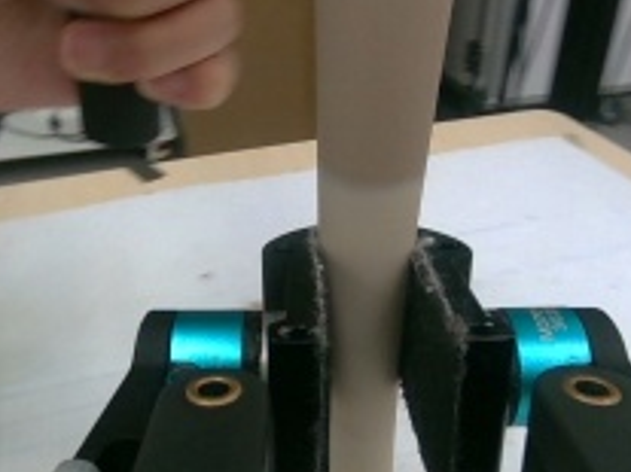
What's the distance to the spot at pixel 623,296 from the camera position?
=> Relative to the camera, the spot at pixel 623,296 sits at a depth of 417 millimeters.
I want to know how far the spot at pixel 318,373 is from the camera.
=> The range from the camera to the spot at pixel 318,373 is 77 millimeters.
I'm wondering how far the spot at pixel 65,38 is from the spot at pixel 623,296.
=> Between the spot at pixel 623,296 and the spot at pixel 65,38, the distance is 369 millimeters.
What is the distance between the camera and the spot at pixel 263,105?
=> The spot at pixel 263,105 lies at roughly 1882 millimeters from the camera.
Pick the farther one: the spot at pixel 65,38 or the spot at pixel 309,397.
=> For the spot at pixel 65,38 versus the spot at pixel 309,397, the deeper object is the spot at pixel 65,38.
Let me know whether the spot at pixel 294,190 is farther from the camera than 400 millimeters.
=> Yes.
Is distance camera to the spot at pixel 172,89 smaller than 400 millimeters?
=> Yes.
